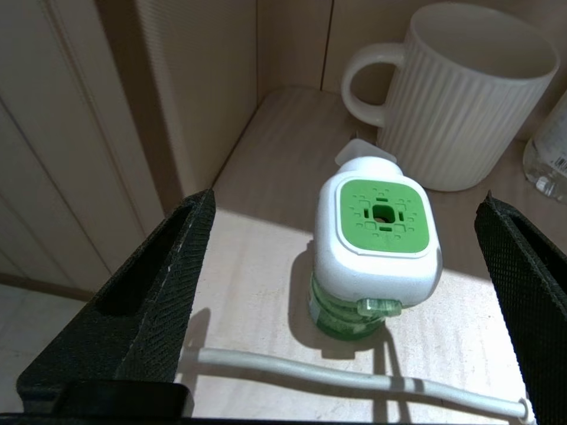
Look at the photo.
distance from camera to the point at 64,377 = 6 centimetres
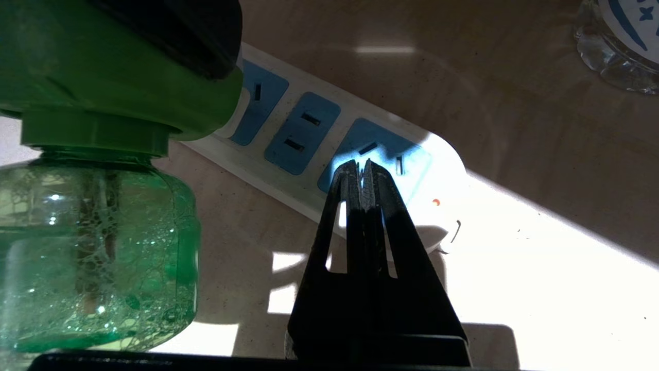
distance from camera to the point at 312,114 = 13 centimetres
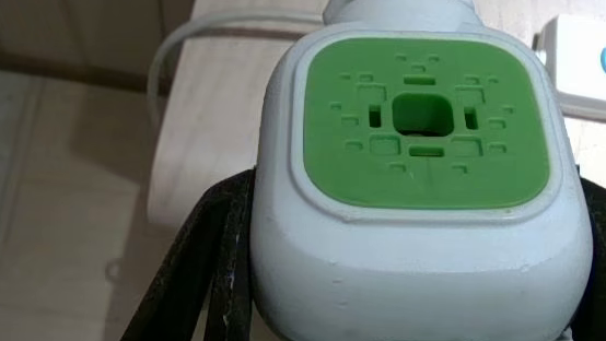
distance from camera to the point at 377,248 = 9 centimetres
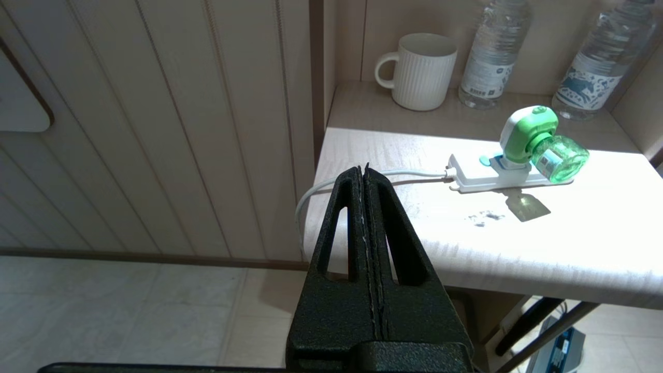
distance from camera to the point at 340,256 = 37 centimetres
